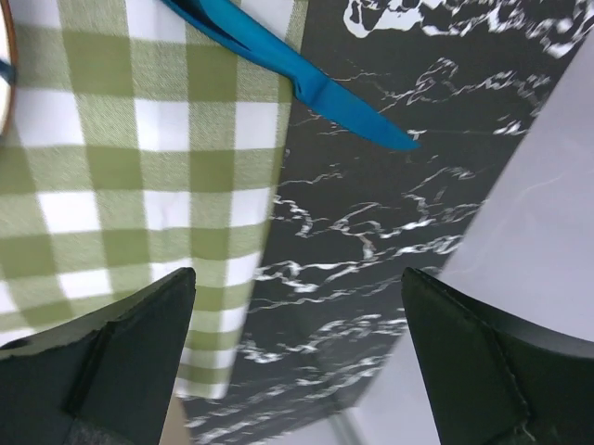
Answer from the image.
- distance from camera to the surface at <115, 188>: 7 in
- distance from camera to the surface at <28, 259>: 8 in
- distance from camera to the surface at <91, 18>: 6 in
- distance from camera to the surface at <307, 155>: 9 in
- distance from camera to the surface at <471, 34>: 9 in
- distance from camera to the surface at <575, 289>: 12 in
